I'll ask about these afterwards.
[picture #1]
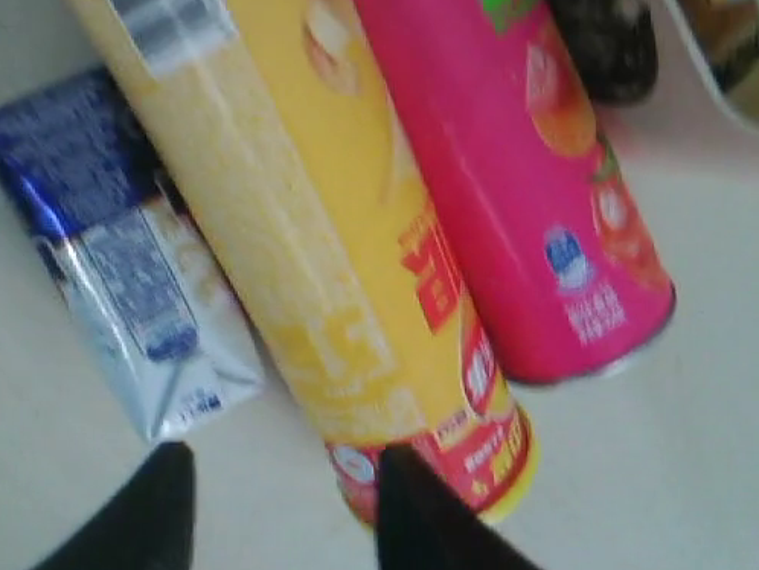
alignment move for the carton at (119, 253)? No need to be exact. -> 5 centimetres to the left, then 1 centimetre up
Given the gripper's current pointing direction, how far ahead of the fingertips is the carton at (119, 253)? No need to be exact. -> 10 centimetres
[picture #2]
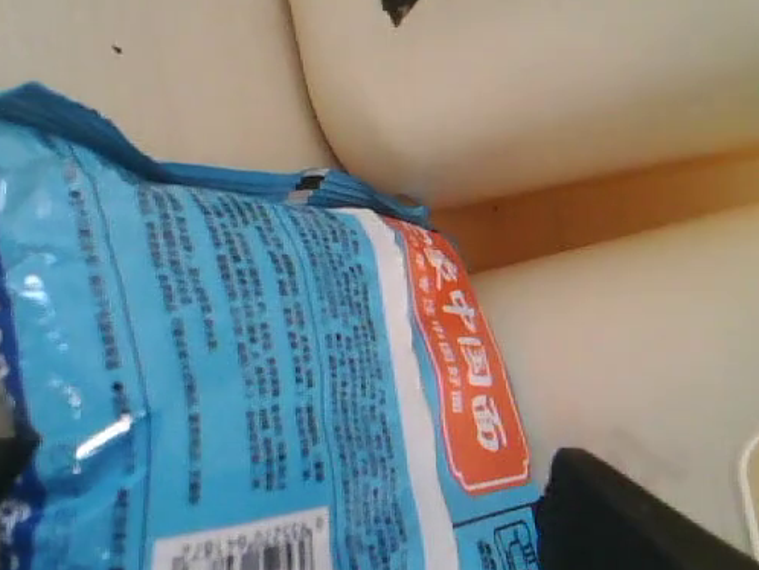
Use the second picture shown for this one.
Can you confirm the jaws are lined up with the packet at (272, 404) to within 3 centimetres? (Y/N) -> Y
